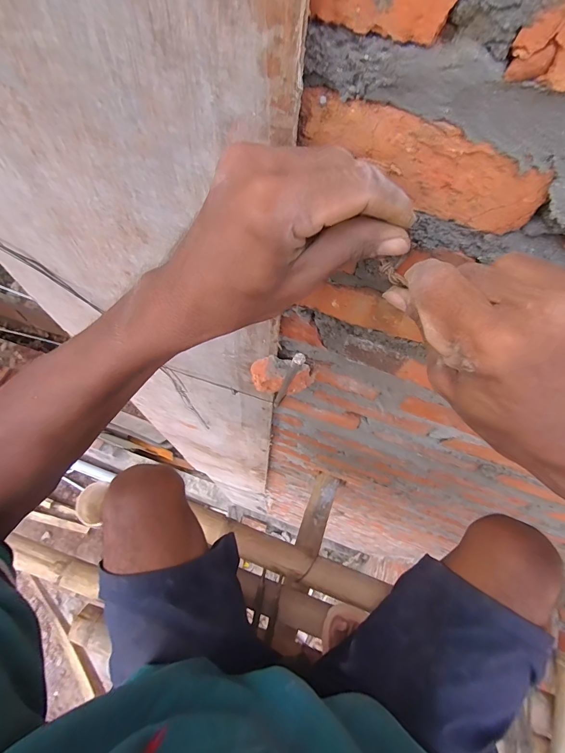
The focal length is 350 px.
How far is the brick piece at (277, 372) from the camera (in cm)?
38.5
